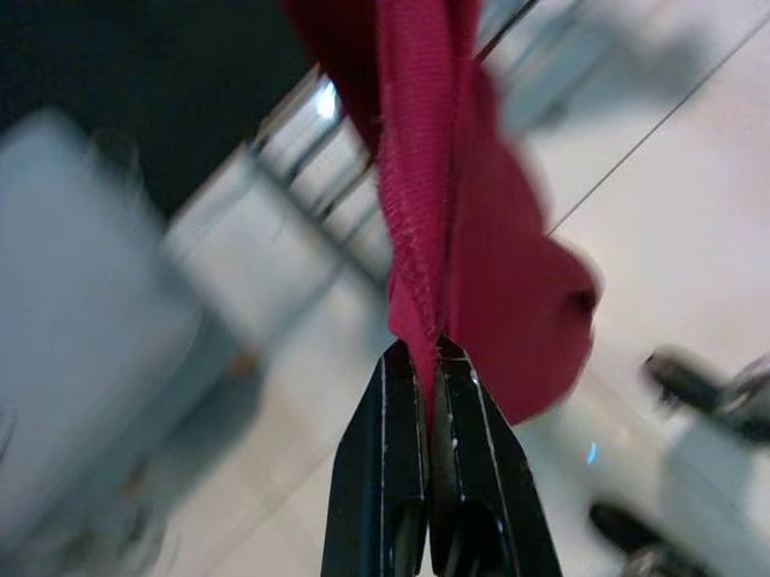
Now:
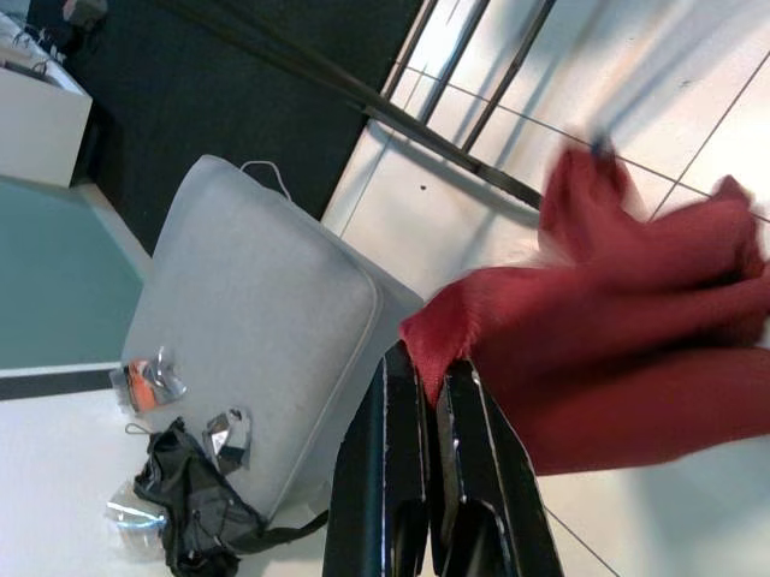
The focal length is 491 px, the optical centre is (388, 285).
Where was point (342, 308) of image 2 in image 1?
[152, 323]
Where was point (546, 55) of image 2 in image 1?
hidden
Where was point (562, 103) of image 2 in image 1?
hidden
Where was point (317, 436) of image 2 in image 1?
[82, 453]
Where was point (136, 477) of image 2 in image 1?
out of view
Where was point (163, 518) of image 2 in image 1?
out of view
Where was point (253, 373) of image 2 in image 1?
[24, 368]
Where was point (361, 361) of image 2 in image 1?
[158, 381]
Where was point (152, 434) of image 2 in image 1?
out of view
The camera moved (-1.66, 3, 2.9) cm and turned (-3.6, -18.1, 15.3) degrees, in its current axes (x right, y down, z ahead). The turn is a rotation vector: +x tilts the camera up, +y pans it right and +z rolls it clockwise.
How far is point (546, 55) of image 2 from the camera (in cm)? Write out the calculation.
In image 1: hidden, so can't triangulate
Depth by eye ≈ 93.8 cm
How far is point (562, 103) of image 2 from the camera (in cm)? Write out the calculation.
In image 1: hidden, so can't triangulate
Depth by eye ≈ 91.2 cm
